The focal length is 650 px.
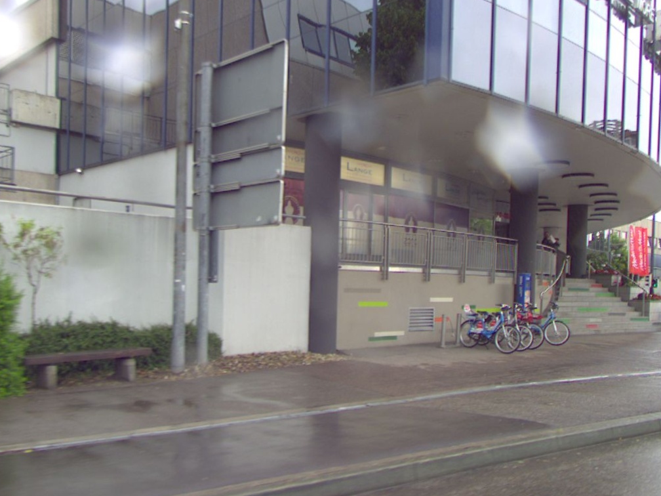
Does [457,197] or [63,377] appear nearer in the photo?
[63,377]

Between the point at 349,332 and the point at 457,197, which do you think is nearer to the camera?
the point at 349,332

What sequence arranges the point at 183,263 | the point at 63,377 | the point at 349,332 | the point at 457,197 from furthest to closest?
the point at 457,197, the point at 349,332, the point at 183,263, the point at 63,377

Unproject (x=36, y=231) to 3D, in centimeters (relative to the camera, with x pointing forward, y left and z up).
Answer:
(934, 440, 24)

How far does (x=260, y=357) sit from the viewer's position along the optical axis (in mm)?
12139

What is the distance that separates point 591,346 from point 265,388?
10810 millimetres

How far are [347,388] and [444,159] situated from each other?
37.2ft

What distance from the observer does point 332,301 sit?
14026 millimetres

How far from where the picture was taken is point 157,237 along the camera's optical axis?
38.8ft

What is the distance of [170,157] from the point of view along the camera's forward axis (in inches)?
693

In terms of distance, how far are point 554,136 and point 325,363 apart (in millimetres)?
8383

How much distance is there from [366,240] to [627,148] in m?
7.67

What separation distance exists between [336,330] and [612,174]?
12538 mm

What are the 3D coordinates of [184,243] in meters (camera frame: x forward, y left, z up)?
(12.16, 2.78, 0.10)

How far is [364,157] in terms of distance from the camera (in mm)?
18521

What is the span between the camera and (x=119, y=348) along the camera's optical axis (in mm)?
9656

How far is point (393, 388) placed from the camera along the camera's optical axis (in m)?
9.90

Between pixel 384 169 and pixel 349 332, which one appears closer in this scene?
pixel 349 332

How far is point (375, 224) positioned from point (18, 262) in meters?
11.0

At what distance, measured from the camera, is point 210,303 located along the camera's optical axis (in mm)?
12201

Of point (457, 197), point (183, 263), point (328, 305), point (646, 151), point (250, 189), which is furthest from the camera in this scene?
point (457, 197)

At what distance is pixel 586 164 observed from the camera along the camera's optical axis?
20.4m

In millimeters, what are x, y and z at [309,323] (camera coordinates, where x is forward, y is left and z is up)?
(13932, 475, -1549)
